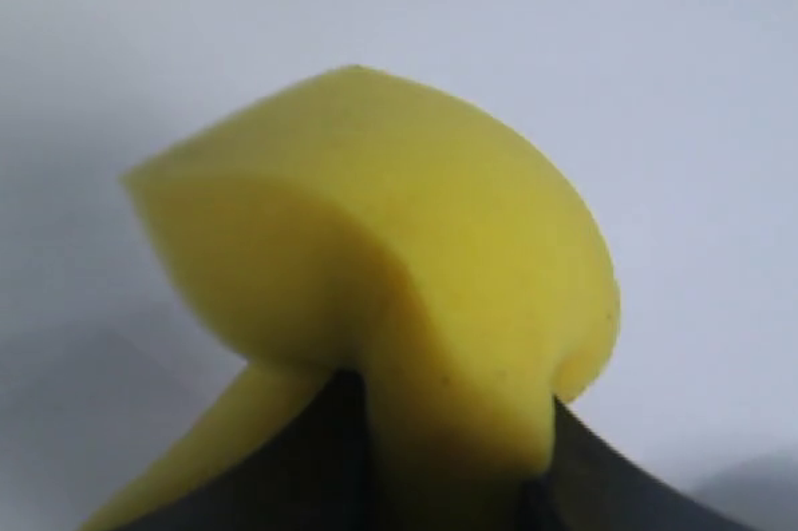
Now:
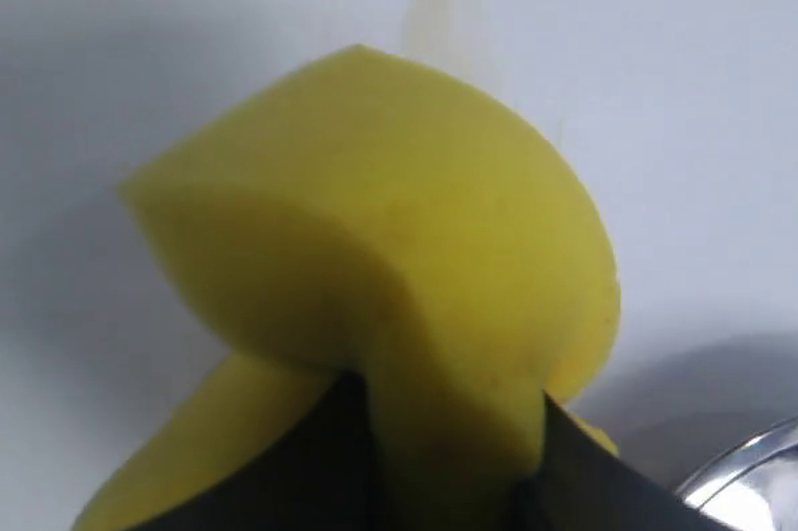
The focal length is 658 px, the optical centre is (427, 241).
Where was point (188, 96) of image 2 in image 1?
[173, 332]
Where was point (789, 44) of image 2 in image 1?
[689, 189]
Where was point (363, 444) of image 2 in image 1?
on the gripper
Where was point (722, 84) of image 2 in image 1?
[640, 232]
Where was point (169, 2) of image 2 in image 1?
[151, 255]
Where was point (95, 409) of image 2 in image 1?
out of view
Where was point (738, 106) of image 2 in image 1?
[660, 247]
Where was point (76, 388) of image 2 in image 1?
out of view
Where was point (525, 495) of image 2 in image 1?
on the gripper
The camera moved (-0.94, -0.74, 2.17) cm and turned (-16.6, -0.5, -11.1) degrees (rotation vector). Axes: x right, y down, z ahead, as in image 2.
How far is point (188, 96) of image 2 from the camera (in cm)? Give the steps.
In image 1: (173, 332)
Lens distortion: small
Corrected for the turn = (173, 332) rotated by (16.6, 0.5, 11.1) degrees = (182, 90)
Parallax in x = 182 - 188 = -6 px, too small to triangulate
Estimated depth: about 19.3 cm
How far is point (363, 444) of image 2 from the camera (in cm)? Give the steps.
In image 1: it moves with the camera, so can't triangulate
Estimated depth: about 8.9 cm
